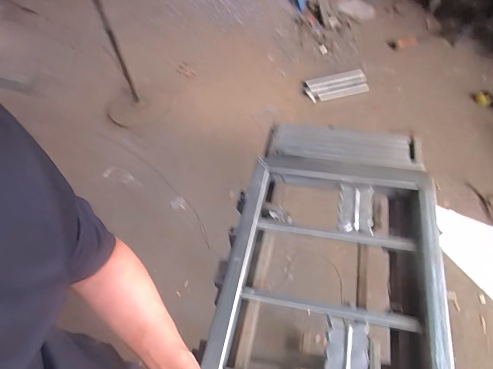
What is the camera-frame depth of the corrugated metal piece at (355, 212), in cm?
76.7
